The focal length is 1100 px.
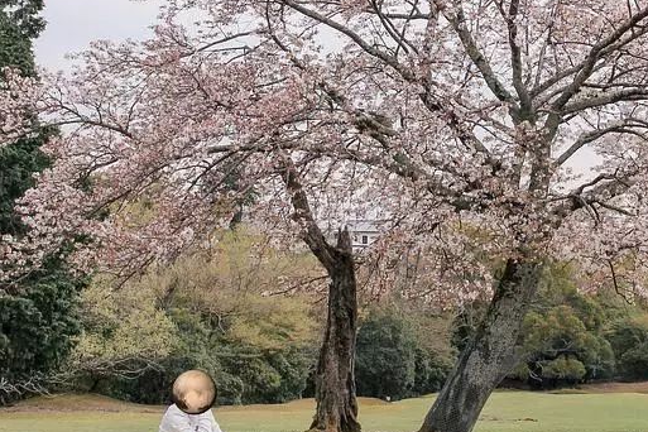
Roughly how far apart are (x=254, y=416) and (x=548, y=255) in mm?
26375

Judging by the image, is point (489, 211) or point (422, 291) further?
point (422, 291)

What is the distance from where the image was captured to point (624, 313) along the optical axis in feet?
204

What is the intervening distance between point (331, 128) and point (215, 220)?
235cm

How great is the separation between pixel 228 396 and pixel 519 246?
119 ft

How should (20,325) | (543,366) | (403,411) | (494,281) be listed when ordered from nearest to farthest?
(494,281) < (20,325) < (403,411) < (543,366)

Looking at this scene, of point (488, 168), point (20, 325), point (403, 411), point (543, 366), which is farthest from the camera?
point (543, 366)

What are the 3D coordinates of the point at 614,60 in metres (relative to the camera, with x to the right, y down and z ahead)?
(4.48, -2.41, 16.55)

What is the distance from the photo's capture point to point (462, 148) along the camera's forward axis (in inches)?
619

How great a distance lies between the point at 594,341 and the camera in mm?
59294

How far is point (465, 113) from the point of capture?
50.3 ft

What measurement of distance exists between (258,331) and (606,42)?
1406 inches

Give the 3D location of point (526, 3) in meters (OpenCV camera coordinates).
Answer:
(3.05, -3.21, 16.28)

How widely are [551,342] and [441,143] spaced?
4740cm

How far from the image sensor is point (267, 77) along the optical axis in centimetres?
1655

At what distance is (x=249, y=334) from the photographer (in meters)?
49.5

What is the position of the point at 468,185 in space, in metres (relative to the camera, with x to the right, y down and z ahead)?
(2.08, -0.44, 15.70)

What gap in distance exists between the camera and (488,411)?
41556mm

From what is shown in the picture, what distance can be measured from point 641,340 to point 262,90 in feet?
176

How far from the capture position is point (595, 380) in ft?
220

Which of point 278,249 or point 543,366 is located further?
point 543,366

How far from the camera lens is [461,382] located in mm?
18018
